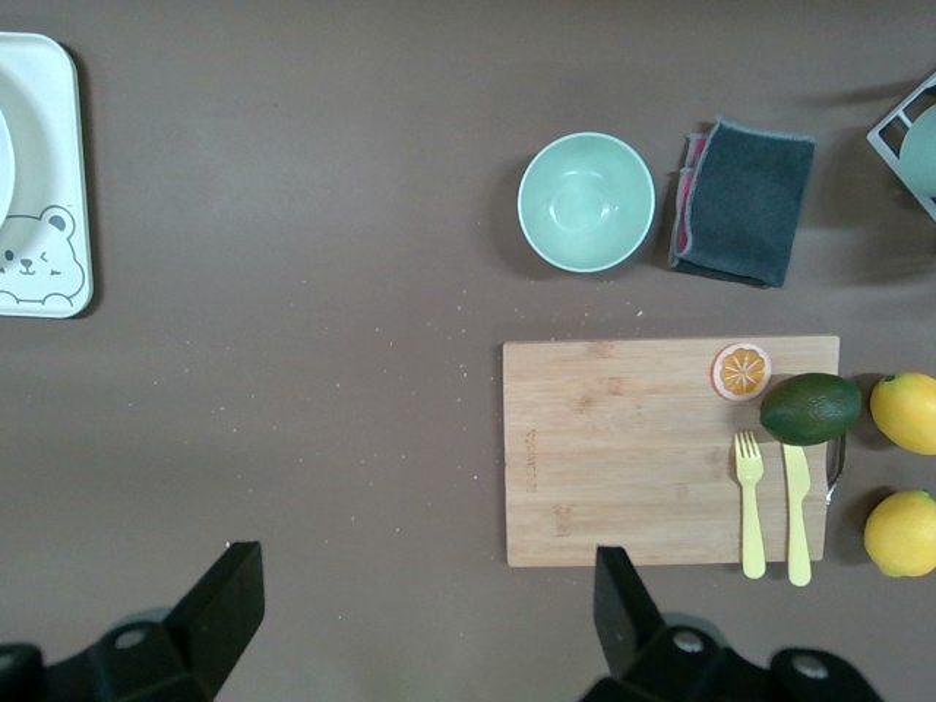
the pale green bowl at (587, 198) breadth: 4.7 inches.
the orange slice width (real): 2.2 inches.
